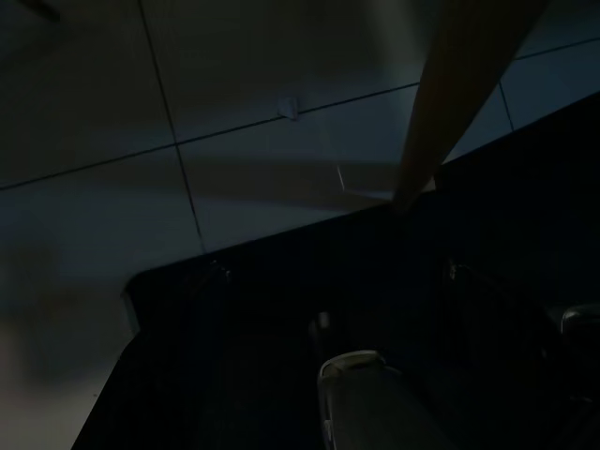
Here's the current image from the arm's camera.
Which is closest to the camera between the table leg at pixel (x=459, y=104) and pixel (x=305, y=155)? The table leg at pixel (x=459, y=104)
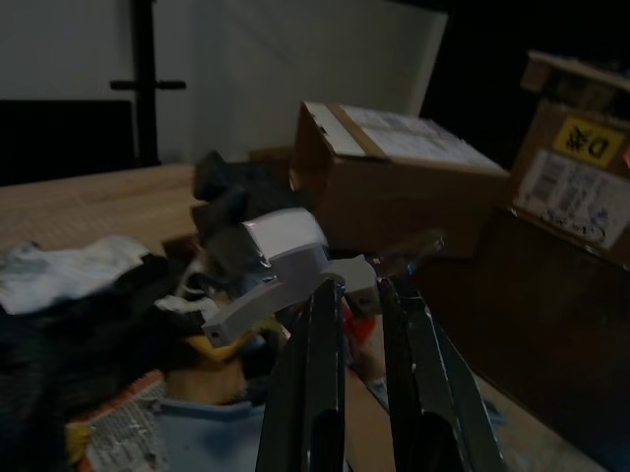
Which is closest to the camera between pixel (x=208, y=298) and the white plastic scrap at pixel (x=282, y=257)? The white plastic scrap at pixel (x=282, y=257)
